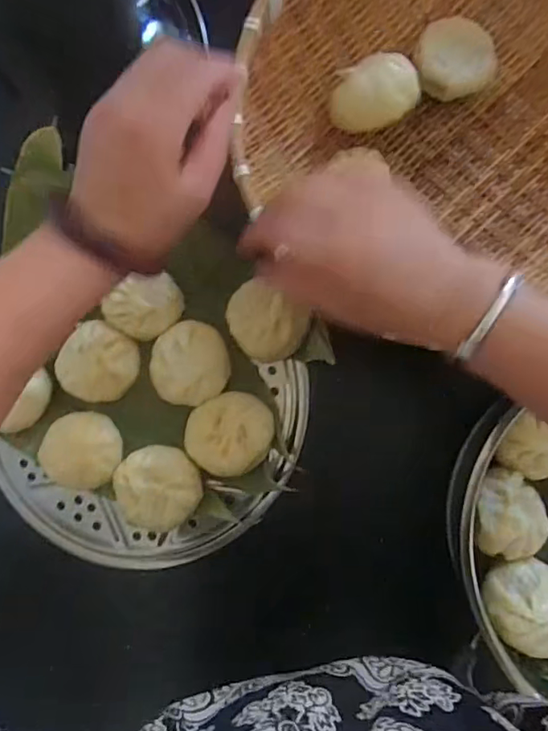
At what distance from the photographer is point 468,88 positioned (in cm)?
44.5

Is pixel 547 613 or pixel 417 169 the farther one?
pixel 417 169

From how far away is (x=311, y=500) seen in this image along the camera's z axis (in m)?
0.56

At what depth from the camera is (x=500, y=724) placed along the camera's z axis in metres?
0.26

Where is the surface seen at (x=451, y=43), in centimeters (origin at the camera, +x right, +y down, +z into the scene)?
(15.3, -27.6, 43.9)

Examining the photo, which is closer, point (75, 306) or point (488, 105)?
point (75, 306)

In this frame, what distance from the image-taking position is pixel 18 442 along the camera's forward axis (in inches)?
19.29

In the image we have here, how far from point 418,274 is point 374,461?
0.28 m

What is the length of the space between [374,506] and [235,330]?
0.24 meters

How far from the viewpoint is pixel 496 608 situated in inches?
16.30

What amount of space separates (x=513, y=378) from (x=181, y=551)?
33.0 cm

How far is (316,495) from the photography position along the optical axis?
561 millimetres

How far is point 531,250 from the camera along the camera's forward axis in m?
0.45

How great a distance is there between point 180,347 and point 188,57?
0.745 ft

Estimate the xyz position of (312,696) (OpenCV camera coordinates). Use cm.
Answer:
(2.1, 18.0, 27.9)

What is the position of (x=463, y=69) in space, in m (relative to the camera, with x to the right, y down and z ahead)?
(0.161, -0.252, 0.436)

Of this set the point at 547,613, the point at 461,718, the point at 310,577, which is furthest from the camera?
the point at 310,577

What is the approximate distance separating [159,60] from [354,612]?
1.626 feet

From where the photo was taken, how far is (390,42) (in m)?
0.47

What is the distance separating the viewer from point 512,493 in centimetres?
41.7

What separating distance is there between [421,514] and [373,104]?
0.37 meters

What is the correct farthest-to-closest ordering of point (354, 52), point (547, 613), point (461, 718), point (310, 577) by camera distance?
point (310, 577) > point (354, 52) > point (547, 613) > point (461, 718)
